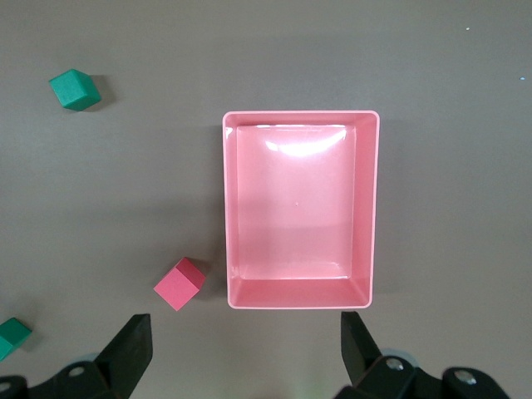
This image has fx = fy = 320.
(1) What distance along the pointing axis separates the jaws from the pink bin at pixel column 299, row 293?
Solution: 0.399 m
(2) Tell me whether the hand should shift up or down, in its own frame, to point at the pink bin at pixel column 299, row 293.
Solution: down
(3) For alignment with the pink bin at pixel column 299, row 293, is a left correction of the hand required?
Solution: nope
